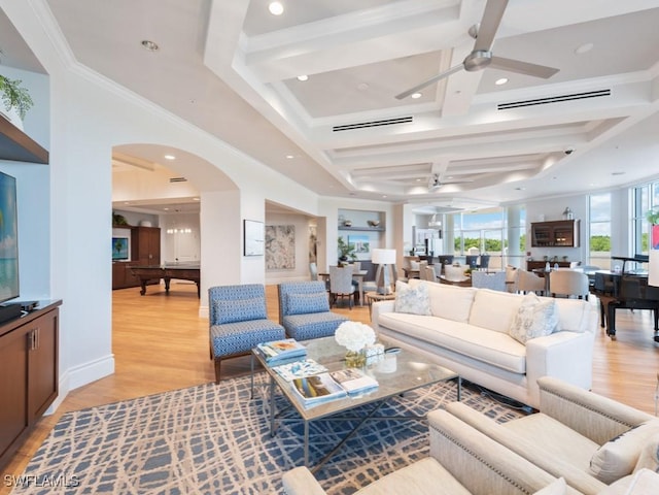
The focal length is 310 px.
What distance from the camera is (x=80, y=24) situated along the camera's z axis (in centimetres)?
238

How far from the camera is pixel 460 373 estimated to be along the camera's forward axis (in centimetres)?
291

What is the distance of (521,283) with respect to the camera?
6902 mm

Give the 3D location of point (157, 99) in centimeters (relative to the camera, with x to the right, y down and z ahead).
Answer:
(-201, -172, 358)

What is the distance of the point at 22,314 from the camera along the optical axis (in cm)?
204

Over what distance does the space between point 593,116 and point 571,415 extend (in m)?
3.73

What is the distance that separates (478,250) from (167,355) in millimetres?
11212

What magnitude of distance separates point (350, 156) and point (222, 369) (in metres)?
4.30

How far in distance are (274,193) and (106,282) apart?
4123 mm

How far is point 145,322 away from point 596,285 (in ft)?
25.0

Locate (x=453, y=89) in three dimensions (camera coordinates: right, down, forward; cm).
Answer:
(130, -165, 321)

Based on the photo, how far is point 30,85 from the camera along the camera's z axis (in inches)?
98.1

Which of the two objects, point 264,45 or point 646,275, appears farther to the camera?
point 646,275

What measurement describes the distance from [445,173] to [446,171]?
0.27 ft

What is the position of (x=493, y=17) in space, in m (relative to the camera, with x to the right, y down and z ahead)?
(1.01, -1.41, 1.88)

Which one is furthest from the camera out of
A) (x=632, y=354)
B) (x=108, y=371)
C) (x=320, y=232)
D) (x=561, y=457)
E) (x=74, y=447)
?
(x=320, y=232)

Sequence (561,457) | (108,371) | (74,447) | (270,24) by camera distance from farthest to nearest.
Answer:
(108,371)
(270,24)
(74,447)
(561,457)

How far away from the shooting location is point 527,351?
244 centimetres

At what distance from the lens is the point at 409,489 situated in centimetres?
114

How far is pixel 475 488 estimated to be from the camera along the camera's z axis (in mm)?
1137

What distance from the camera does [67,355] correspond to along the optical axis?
9.41ft

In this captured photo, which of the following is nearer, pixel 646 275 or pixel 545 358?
pixel 545 358

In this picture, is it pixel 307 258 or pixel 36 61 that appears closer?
pixel 36 61
